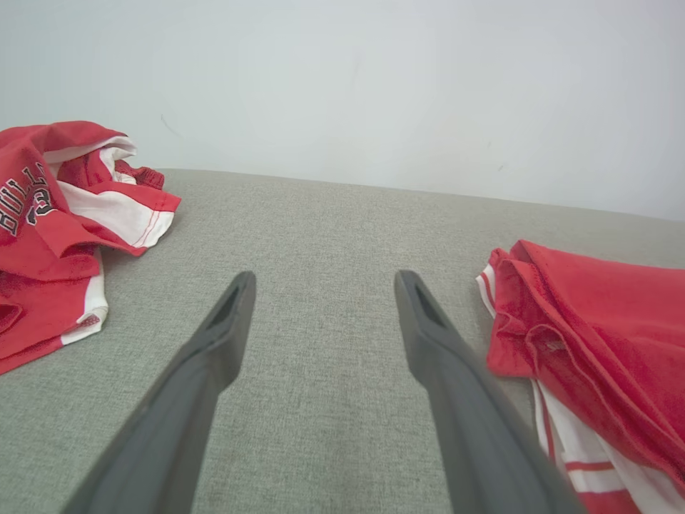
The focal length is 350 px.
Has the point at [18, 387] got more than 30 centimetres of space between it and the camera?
No.
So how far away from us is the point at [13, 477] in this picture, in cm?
Around 13.9 centimetres.
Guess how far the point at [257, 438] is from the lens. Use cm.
Around 16.7 centimetres.
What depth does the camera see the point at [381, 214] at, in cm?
Around 37.0 centimetres.
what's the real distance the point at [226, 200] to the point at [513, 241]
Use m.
Around 0.299 metres.
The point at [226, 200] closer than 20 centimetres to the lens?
No.
